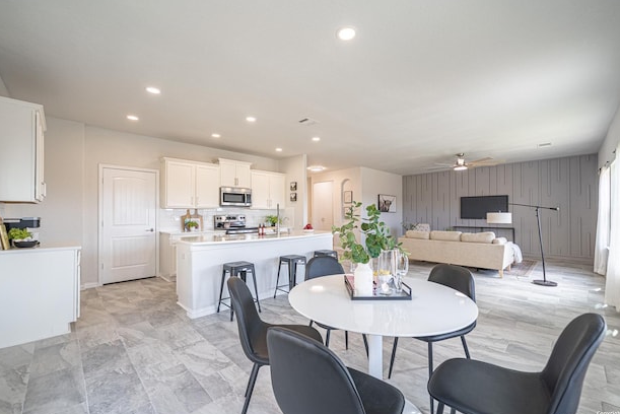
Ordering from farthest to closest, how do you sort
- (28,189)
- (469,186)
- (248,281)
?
(469,186)
(248,281)
(28,189)

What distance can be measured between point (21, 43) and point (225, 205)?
3819 millimetres

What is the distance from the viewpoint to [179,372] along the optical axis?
7.23 ft

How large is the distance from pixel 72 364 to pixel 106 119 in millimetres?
3463

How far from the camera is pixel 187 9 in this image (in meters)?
1.96

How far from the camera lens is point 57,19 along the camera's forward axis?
6.83ft

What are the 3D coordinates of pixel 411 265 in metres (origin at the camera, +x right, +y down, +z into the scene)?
(2.38, 1.37, 6.42)

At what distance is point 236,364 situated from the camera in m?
2.31

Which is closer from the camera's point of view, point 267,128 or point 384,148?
point 267,128

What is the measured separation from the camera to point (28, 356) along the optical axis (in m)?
2.45

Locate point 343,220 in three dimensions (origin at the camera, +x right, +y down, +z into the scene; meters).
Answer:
(1.07, 0.43, 8.72)

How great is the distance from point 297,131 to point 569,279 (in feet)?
18.8

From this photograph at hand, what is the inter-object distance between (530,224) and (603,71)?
6.21 metres

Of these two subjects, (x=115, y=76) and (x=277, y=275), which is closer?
(x=115, y=76)

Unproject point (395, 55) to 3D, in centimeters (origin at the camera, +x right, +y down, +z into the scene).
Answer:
(77, -137, 248)

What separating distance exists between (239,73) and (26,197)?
7.91ft

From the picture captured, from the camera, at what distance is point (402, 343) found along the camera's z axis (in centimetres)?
264

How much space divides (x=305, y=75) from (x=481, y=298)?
390cm

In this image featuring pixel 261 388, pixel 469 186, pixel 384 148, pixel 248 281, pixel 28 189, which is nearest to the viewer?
pixel 261 388

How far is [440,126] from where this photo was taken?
448 cm

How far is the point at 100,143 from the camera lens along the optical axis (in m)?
4.74

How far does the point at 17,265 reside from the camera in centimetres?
270
